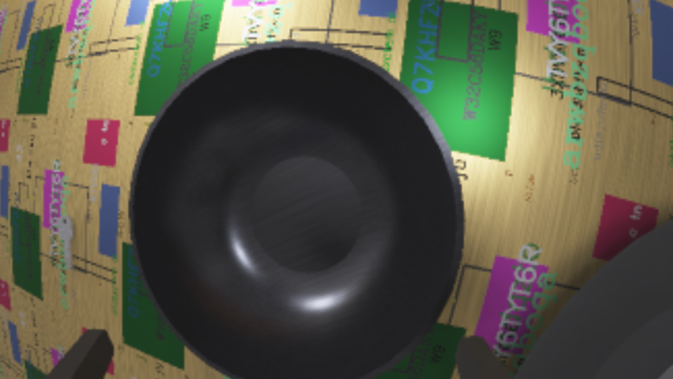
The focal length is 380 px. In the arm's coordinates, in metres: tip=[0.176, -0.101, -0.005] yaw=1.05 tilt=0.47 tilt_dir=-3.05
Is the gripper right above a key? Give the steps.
Key: at (67, 237)
Where the gripper would land: (345, 274)
Error right in the picture ≈ -0.207 m
Error up in the picture ≈ 0.008 m
Picture right, in the arm's axes = (cos(yaw), sin(yaw)) = (cos(1.05), sin(1.05)) = (0.498, 0.867)
Picture up, in the arm's axes = (-sin(yaw), cos(yaw)) = (-0.867, 0.498)
Move = error right × picture right + error up × picture up = -0.207 × (0.498, 0.867) + 0.008 × (-0.867, 0.498) = (-0.110, -0.175) m
Goal = tip + move = (0.176, -0.101) + (-0.110, -0.175) = (0.066, -0.276) m
Length of the move = √((-0.110)² + (-0.175)²) = 0.207 m
Lined up (within 0.02 m)? 0.207 ≥ 0.02, so no
